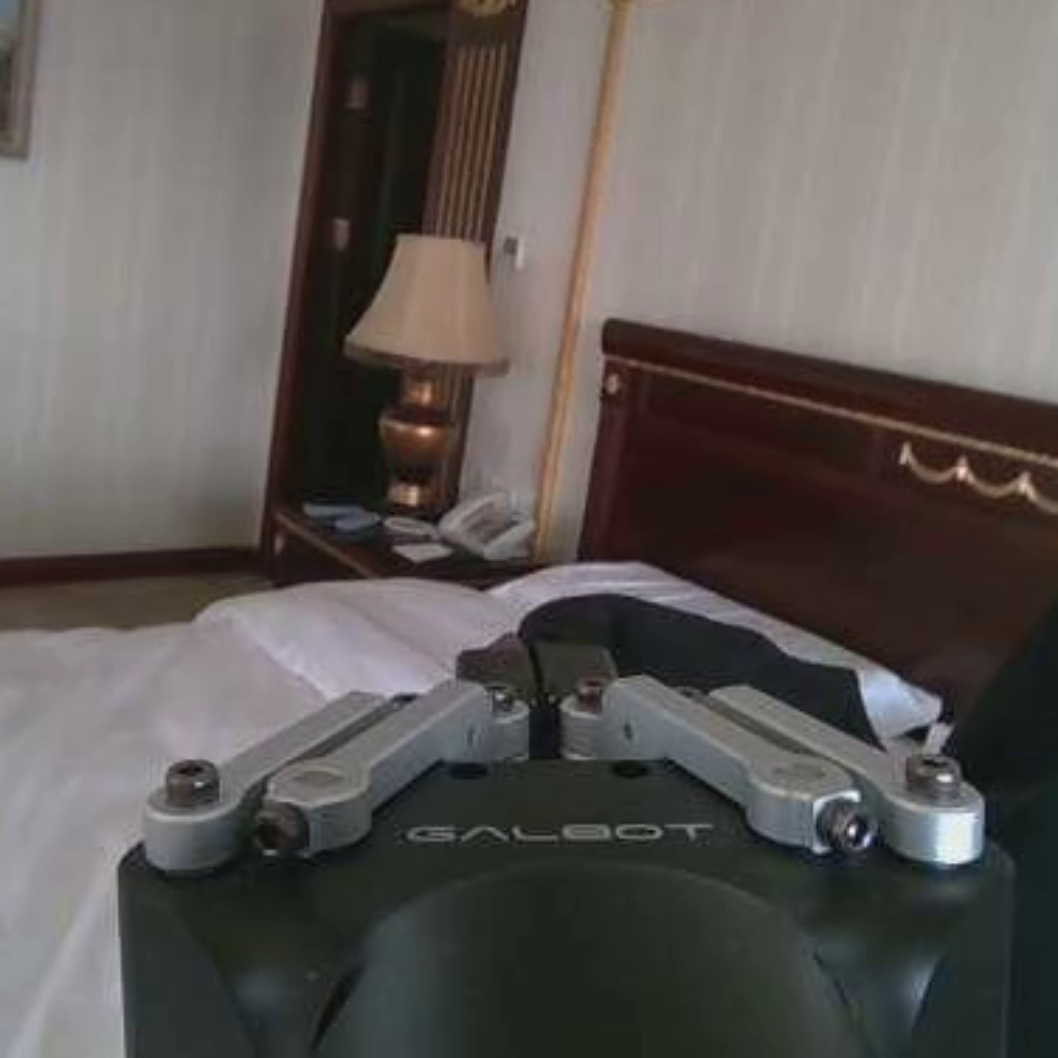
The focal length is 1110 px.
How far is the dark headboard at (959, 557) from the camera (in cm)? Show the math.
Physical size ≈ 53.1 cm
Opposite edges: (934, 688), (991, 396)
Apparent size = √((991 - 934)² + (688 - 396)²) = 298 px
Distance from the camera = focal length · physical size / apparent size = 1110 · 53.1 / 298 = 197.8 cm
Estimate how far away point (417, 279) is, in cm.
278.9
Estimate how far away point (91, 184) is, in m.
3.563
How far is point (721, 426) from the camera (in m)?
2.342
